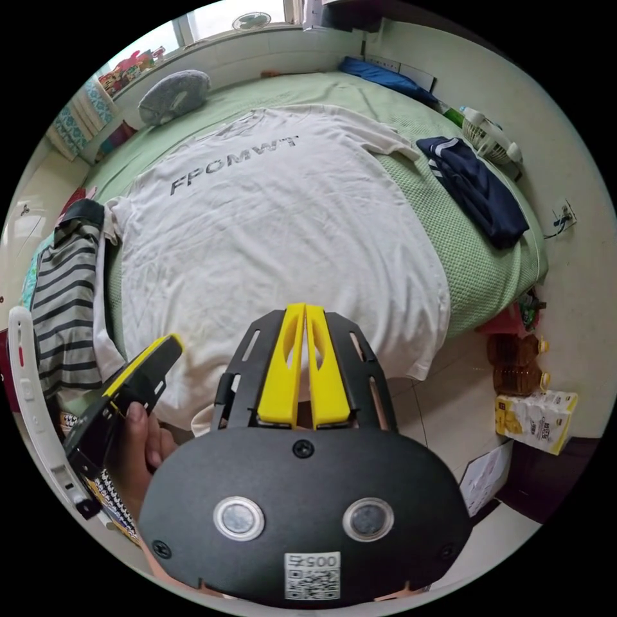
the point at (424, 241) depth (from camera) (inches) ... 9
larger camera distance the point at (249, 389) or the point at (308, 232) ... point at (308, 232)
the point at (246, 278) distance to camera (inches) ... 9
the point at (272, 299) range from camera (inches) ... 9
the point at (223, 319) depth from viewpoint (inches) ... 9
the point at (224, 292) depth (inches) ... 9
